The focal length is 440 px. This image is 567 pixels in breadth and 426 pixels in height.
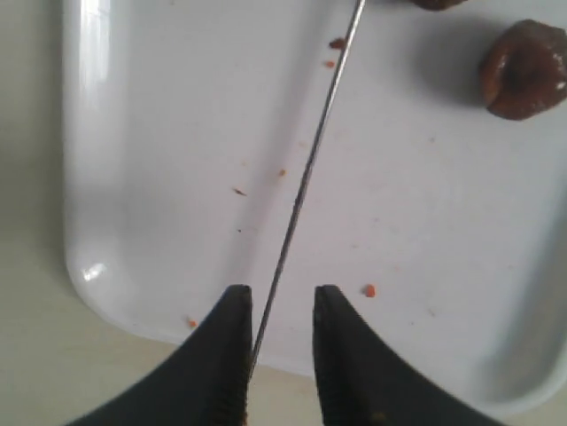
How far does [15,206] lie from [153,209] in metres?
0.065

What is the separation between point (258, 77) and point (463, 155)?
7.4cm

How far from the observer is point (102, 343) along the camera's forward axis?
0.203 metres

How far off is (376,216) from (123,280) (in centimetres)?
10.8

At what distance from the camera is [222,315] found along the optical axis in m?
0.097

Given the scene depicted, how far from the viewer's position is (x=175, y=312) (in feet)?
0.606

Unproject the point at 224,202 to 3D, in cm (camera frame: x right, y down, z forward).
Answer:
(-2.2, 0.3, 16.7)

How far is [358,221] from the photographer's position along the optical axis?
0.159m

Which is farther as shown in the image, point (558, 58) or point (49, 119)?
point (49, 119)

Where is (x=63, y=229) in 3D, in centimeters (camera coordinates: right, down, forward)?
(-8.9, 1.4, 17.9)

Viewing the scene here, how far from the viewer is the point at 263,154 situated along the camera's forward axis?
158 millimetres

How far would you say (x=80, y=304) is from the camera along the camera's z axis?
0.650 feet

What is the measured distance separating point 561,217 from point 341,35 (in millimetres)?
94

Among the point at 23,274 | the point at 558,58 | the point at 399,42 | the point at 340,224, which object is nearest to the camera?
the point at 558,58

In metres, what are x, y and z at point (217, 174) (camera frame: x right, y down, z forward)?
(-0.024, -0.008, 0.164)

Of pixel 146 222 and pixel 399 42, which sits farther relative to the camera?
pixel 146 222

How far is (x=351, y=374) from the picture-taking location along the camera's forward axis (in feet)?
0.255

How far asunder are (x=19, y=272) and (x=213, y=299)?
92 mm

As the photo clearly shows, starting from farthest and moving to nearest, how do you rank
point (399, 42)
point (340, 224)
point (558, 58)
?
point (340, 224) → point (399, 42) → point (558, 58)

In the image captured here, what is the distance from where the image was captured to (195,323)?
18.4cm

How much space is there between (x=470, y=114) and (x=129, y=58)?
117mm

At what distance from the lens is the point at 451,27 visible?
0.134m

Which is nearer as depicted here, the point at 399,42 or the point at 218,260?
the point at 399,42
